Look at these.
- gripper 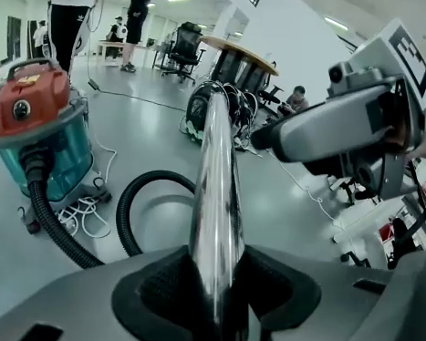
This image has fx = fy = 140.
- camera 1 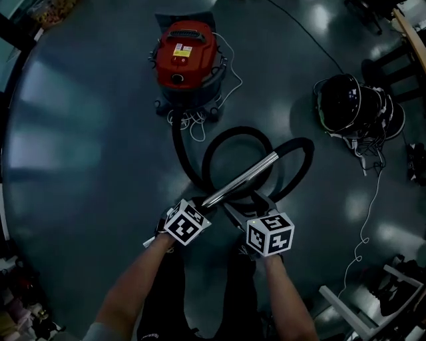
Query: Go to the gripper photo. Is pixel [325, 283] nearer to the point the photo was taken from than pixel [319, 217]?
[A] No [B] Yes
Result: [B] Yes
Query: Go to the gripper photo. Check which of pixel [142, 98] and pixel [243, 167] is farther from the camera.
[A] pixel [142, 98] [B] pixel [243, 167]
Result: [A] pixel [142, 98]
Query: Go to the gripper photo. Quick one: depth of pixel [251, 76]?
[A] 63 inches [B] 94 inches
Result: [A] 63 inches
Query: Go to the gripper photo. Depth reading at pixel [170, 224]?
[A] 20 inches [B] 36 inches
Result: [A] 20 inches
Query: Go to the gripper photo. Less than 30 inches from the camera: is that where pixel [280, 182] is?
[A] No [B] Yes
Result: [A] No
